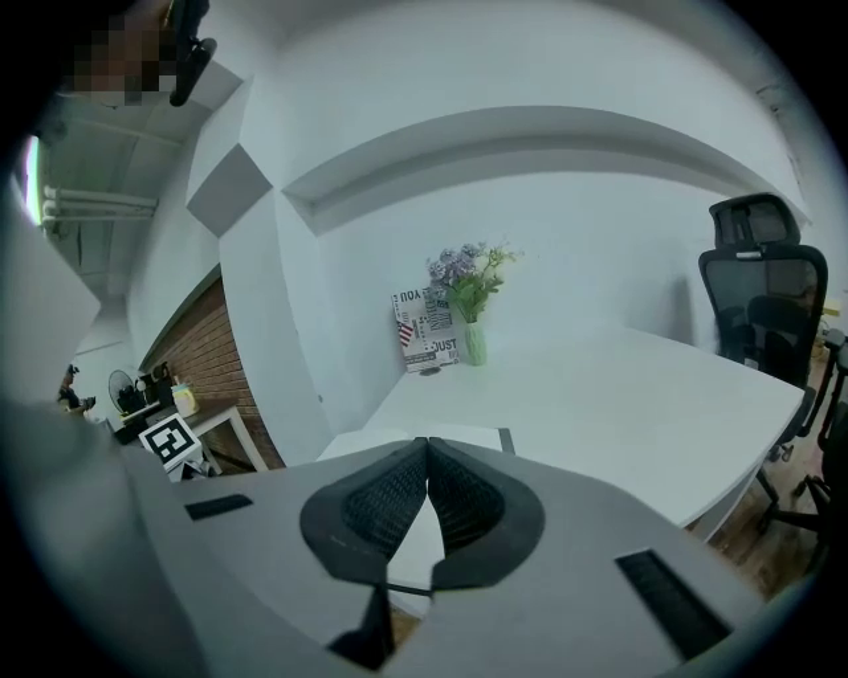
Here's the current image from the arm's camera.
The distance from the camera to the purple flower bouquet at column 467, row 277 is 465 mm.
